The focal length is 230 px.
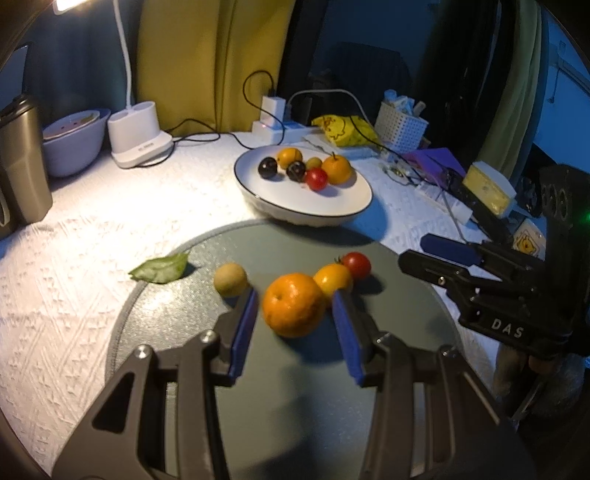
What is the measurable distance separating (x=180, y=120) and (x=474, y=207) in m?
0.62

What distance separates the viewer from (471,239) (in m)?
0.31

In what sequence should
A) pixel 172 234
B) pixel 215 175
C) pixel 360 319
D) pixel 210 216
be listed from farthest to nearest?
1. pixel 215 175
2. pixel 210 216
3. pixel 172 234
4. pixel 360 319

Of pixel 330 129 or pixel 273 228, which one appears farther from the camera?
pixel 330 129

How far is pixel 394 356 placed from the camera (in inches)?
2.55

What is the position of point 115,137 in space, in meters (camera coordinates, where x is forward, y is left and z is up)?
(0.248, 0.281, 0.161)

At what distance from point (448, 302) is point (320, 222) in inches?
7.01

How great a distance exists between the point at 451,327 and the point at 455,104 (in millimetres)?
998

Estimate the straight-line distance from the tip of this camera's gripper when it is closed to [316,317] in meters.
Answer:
0.02

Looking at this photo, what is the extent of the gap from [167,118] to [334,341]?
433 mm

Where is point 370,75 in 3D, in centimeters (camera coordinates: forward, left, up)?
(52.6, -23.5, 49.3)

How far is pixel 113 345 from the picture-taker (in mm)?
112

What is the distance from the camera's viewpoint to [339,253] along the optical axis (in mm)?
226

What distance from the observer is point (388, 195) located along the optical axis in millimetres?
343

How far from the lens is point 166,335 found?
0.13 meters

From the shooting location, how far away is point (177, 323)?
0.466 ft

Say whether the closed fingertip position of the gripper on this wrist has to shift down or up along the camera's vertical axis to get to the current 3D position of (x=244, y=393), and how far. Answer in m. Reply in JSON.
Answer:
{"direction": "down", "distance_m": 0.066}

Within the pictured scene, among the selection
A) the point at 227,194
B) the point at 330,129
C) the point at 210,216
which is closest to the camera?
the point at 210,216

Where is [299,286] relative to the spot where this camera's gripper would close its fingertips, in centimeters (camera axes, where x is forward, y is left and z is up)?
(1.3, -0.5, 0.4)

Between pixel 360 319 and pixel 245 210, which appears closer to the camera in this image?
pixel 360 319

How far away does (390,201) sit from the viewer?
330 mm

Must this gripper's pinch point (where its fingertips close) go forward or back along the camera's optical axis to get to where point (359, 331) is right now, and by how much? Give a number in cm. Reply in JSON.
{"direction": "back", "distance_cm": 4.9}

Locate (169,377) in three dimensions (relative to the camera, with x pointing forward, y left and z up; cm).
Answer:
(6.3, 4.6, -5.1)

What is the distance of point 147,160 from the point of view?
0.29 meters

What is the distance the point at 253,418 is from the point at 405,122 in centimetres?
55.6

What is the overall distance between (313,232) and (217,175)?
0.15m
